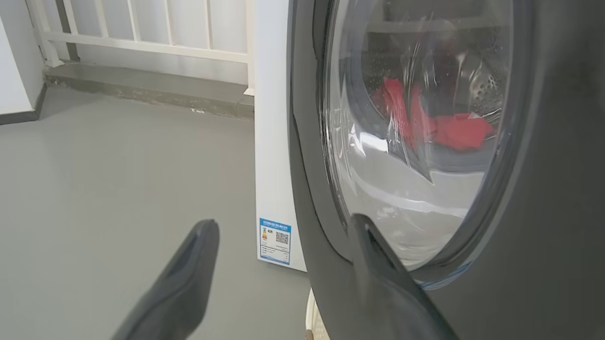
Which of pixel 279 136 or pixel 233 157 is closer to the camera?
pixel 279 136

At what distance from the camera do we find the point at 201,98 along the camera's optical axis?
1.327m

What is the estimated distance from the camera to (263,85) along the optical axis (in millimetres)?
501

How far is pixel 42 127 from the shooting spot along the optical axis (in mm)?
1185

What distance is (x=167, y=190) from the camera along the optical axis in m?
0.900

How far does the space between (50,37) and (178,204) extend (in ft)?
3.985

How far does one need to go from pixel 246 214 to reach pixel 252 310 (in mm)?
270

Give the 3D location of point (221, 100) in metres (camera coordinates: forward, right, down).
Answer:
(1.304, -0.316, -0.271)

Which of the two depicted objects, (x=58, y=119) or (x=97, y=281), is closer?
(x=97, y=281)

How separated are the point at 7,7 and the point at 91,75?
38.9 cm

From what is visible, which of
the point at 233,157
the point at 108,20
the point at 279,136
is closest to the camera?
the point at 279,136

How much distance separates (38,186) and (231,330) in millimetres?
709

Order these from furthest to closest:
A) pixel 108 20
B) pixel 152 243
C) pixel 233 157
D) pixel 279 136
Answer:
pixel 108 20 → pixel 233 157 → pixel 152 243 → pixel 279 136

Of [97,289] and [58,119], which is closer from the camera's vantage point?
[97,289]

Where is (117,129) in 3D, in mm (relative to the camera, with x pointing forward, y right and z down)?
(1192, -670, -144)

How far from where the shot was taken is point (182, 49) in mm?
1357

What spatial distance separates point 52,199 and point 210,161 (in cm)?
42.3

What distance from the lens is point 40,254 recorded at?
2.220ft

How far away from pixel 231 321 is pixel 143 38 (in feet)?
4.182

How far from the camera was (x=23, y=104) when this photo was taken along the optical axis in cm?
123.5

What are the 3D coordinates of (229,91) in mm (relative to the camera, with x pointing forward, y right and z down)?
(1365, -297, -320)

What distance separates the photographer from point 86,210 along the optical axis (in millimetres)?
810

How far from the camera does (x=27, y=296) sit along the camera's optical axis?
586 millimetres
